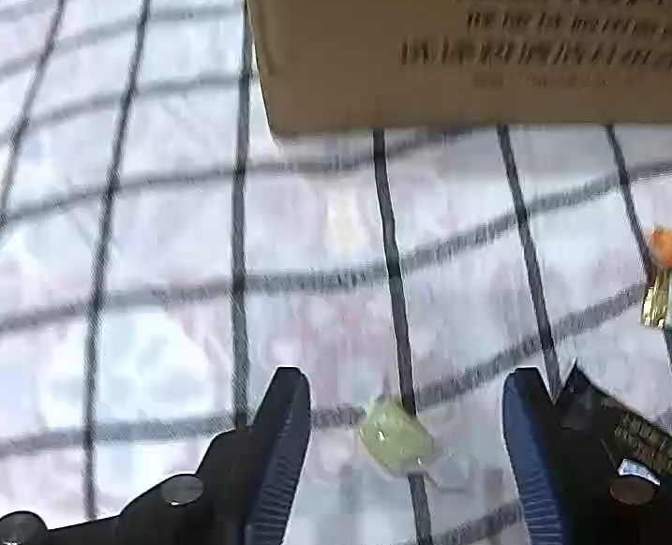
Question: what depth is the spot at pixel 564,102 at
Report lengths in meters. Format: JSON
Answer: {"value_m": 0.228}

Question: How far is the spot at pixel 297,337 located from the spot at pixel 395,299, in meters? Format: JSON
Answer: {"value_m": 0.040}

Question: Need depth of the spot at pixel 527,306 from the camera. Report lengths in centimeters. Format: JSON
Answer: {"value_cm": 21.7}

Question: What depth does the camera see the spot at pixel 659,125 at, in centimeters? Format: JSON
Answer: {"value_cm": 24.8}

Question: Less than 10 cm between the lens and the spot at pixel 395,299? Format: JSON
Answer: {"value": false}

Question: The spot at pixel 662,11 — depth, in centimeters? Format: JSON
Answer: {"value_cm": 17.1}

